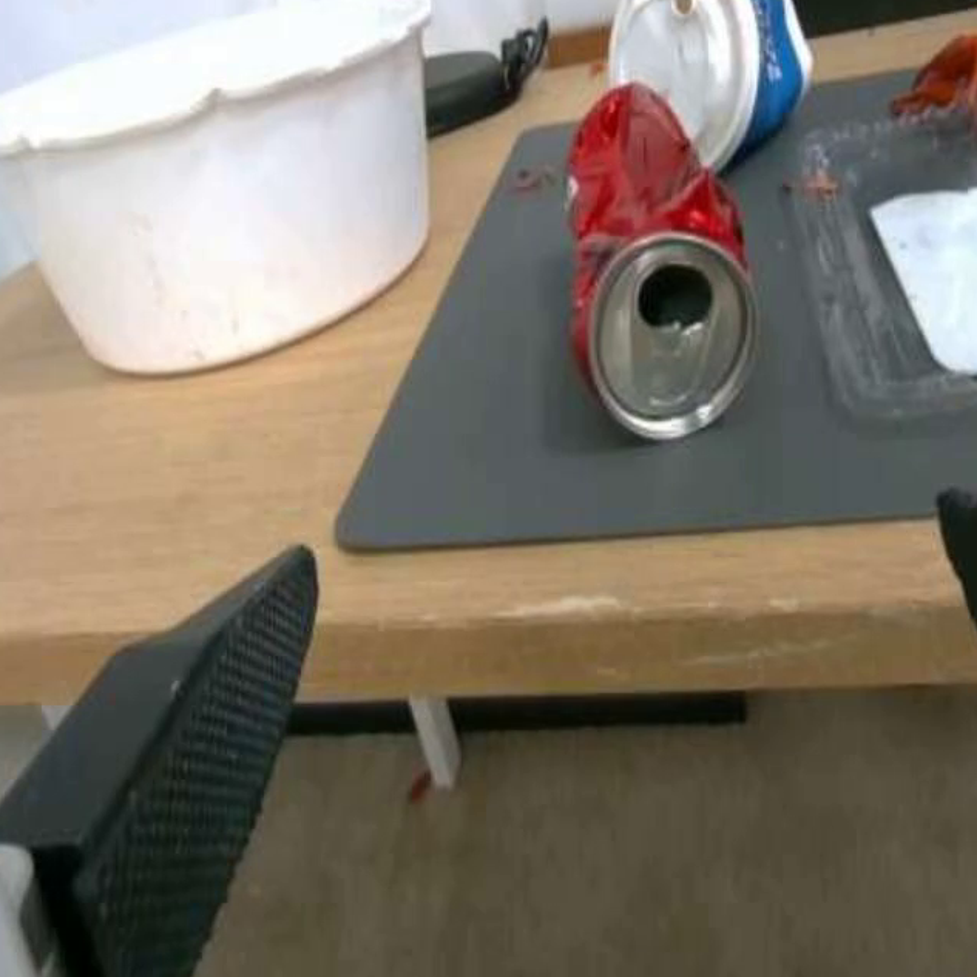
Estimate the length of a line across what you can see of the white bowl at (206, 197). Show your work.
True span ≈ 18.6 cm
Edges: (34, 250), (425, 130)
Apparent span = √((425 - 34)² + (250 - 130)²) = 409 px
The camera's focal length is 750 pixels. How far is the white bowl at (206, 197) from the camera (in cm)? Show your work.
Distance from the camera = focal length × true span / apparent span = 750 × 18.6 / 409 = 34.1 cm
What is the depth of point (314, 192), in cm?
33.7
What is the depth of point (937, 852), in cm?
94.4
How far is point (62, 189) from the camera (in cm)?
30.9
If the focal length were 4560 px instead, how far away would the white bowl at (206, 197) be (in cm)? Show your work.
Distance from the camera = focal length × true span / apparent span = 4560 × 18.6 / 409 = 207.4 cm
